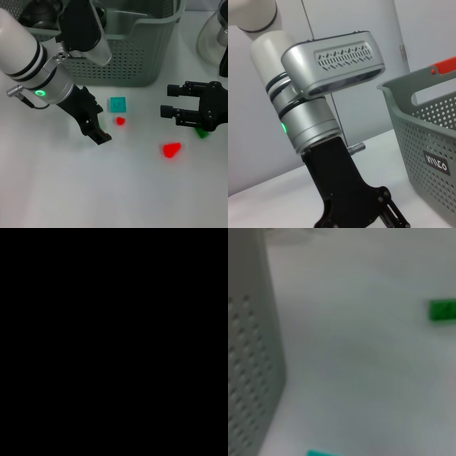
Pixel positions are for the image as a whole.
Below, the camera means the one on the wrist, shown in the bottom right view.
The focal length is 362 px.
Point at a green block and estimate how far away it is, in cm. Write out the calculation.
Location: (449, 309)
Endpoints: (449, 299), (450, 320)
Size in pixels = √((450 − 449)² + (320 − 299)²) = 21 px
Actual size ≈ 1.8 cm
Distance from the camera = focal length × actual size / size in pixels = 362 × 1.8 / 21 = 31.0 cm
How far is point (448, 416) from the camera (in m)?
0.267
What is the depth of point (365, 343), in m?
0.290
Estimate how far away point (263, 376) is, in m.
0.202
